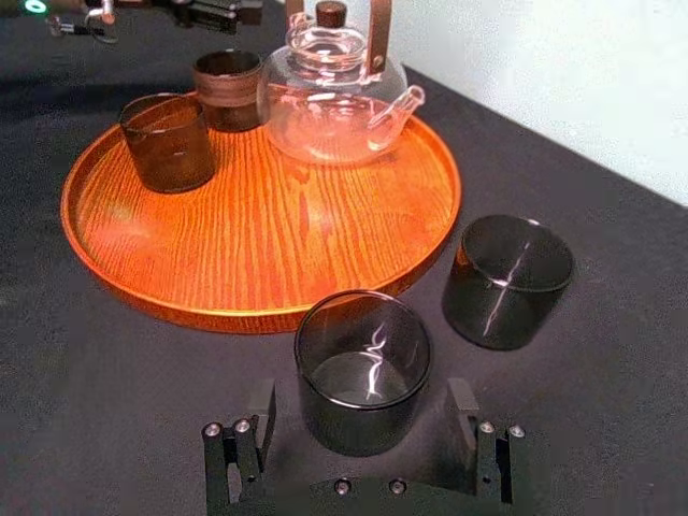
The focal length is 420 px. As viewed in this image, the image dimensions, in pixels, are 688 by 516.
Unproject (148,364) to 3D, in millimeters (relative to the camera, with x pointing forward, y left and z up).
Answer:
(250, 117, -60)

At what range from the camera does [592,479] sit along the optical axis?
0.693ft

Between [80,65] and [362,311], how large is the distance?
0.558m

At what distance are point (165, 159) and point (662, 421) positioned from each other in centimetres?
37.8

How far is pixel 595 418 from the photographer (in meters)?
0.233

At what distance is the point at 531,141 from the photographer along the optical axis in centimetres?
43.9

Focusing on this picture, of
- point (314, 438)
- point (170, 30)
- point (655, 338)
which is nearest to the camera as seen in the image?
point (314, 438)

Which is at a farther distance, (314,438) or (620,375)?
(620,375)

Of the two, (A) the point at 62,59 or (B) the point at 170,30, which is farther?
(B) the point at 170,30

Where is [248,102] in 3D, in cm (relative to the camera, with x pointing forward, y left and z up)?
(41.2, 9.5, 15.8)

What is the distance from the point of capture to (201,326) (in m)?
0.263

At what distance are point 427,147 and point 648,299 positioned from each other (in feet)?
0.757

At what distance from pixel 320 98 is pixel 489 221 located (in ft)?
0.589

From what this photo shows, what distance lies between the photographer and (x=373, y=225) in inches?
13.36

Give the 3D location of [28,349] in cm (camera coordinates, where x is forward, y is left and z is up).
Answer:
(25.4, 19.3, -5.2)

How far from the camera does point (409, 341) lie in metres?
0.224

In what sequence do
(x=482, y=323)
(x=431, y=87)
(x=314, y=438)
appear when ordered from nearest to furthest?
(x=314, y=438) → (x=482, y=323) → (x=431, y=87)

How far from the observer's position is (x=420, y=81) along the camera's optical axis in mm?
544

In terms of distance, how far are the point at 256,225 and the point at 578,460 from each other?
262 millimetres

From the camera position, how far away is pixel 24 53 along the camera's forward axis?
22.44 inches

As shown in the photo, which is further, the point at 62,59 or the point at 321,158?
the point at 62,59

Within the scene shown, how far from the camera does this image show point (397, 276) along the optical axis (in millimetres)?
279

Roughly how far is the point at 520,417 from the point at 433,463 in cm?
5.8
